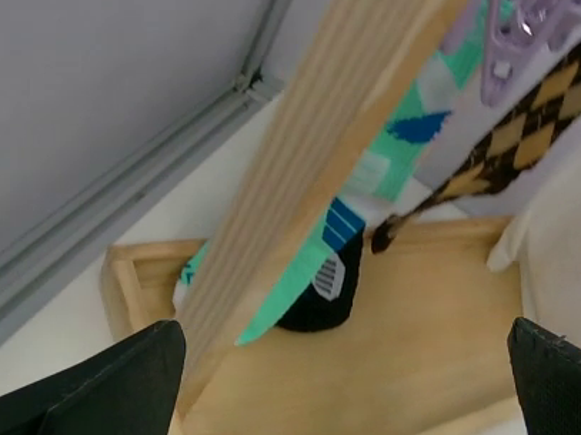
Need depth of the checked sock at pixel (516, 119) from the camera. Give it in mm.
498 millimetres, roughly.
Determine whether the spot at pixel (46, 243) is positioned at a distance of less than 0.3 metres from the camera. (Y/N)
N.
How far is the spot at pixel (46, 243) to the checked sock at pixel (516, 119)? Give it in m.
I get 0.440 metres.
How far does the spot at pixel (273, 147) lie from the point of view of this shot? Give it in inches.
I'd estimate 10.4 inches.
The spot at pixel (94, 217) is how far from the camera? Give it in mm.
Depth: 559 millimetres.
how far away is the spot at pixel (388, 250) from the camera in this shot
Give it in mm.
It's roughly 643 millimetres from the lens.
